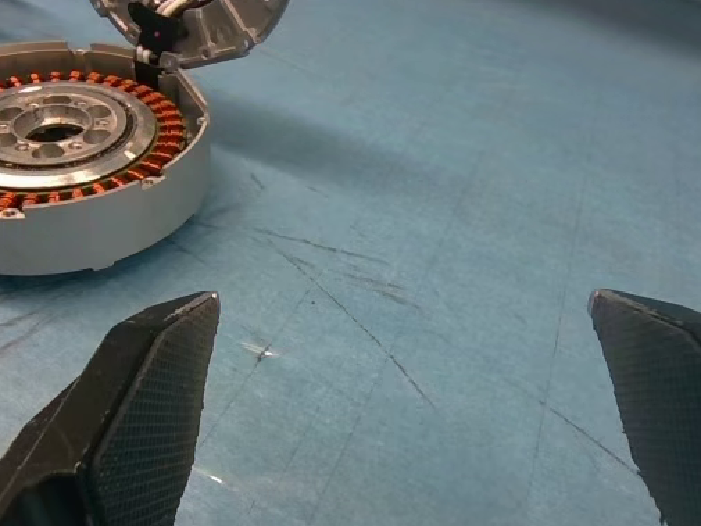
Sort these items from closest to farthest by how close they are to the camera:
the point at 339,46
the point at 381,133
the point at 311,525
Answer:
the point at 311,525
the point at 381,133
the point at 339,46

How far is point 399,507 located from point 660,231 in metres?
0.171

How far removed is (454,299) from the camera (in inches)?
7.35

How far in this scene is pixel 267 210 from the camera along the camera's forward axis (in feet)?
0.658

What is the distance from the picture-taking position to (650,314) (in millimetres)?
86

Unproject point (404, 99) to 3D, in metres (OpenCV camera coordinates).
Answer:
(0.027, -0.082, 0.273)

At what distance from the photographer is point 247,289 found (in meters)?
0.175

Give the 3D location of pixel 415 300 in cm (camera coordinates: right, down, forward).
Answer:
(2.2, 1.2, 18.3)

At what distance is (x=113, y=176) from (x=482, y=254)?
0.129 m

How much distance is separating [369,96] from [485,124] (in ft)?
0.192

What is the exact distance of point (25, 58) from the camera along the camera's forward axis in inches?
7.63

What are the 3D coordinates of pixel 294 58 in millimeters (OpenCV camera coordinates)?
(-29, -107, 283)

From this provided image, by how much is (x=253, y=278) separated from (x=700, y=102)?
0.304 metres

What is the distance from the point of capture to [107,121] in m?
0.178

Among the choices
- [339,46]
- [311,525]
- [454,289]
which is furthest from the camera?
[339,46]

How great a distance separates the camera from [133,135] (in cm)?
17.5

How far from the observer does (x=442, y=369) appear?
0.166m

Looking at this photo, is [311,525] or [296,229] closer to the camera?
[311,525]

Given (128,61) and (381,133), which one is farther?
(381,133)

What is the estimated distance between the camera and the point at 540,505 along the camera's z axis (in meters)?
0.143

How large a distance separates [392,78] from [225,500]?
22.5cm

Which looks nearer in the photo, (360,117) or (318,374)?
(318,374)

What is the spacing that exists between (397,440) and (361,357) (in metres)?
0.027
